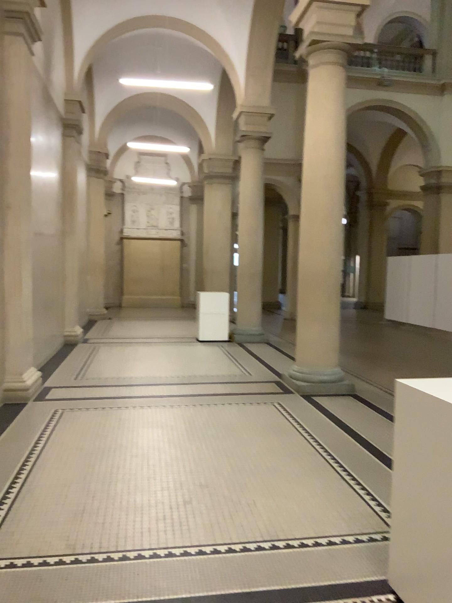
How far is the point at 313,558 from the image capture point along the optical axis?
2596mm

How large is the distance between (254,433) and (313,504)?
53.7 inches

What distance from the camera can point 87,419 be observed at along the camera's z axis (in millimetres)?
4789

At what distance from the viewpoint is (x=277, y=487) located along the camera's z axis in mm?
3422

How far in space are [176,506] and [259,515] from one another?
51cm

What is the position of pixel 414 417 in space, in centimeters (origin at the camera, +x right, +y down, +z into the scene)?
(79, 49, 212)

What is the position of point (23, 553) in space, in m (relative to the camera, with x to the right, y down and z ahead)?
(-1.05, 1.31, 2.60)

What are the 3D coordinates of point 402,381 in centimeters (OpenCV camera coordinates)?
(80, 37, 229)

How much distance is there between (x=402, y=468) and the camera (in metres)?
2.23

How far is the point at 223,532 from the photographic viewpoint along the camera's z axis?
283 cm

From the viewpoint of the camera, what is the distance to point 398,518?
225 centimetres

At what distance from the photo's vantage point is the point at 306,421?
191 inches

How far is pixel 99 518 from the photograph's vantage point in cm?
296

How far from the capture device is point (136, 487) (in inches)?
133
